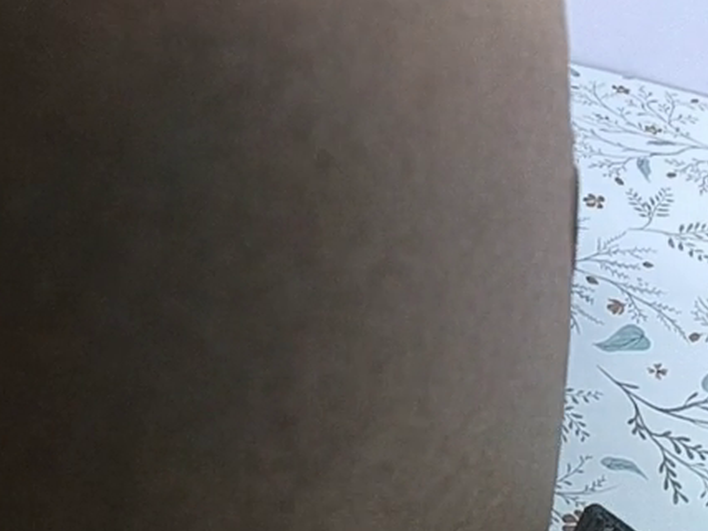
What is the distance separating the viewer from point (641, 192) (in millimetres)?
384

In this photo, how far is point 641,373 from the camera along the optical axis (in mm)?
278

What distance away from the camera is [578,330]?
0.30m

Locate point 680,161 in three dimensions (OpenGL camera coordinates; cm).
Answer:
(27.1, 8.5, -40.9)

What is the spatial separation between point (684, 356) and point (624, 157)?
195 millimetres

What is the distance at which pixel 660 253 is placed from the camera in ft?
1.11

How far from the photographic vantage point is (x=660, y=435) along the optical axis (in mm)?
250

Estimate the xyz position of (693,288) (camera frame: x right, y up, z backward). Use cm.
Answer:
(21.7, -1.5, -31.5)

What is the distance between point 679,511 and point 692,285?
0.15 meters

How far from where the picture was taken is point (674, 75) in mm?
495

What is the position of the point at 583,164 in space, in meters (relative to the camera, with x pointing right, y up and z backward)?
(0.180, 0.078, -0.414)

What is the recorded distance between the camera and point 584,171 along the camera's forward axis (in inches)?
16.07

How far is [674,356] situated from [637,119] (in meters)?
0.26

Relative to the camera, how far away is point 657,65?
499 mm

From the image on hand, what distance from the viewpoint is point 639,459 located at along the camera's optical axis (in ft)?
0.80
